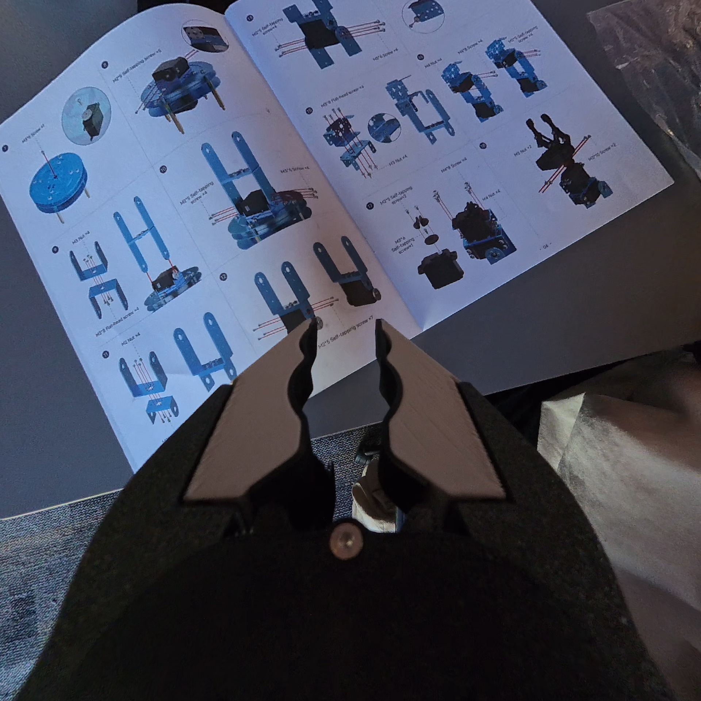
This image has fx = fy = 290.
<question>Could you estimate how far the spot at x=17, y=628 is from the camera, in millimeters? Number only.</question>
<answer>869</answer>
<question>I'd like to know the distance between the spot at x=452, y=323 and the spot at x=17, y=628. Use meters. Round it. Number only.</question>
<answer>1.50</answer>
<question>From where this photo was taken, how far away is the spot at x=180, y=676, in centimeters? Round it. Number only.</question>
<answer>4</answer>
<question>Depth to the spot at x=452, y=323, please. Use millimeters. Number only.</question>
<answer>199</answer>
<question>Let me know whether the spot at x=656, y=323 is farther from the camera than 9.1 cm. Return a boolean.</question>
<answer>true</answer>
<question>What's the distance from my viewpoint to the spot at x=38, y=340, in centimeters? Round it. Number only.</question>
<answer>20</answer>
